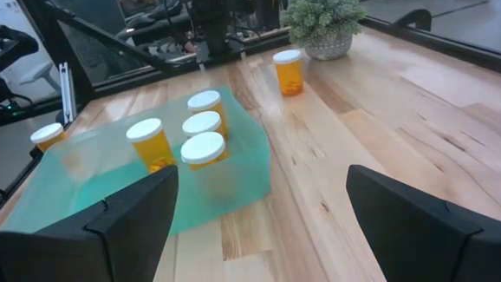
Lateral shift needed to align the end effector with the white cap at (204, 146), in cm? Relative to the jaws, the side-to-side position of the white cap at (204, 146) is 4 centimeters left.
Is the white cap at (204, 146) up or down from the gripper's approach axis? For pointing at the white cap at (204, 146), the required vertical shift in the gripper frame is down.
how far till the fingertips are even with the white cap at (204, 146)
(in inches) In the pointing direction, the distance still to close between the jaws and the white cap at (204, 146) is 6 inches.
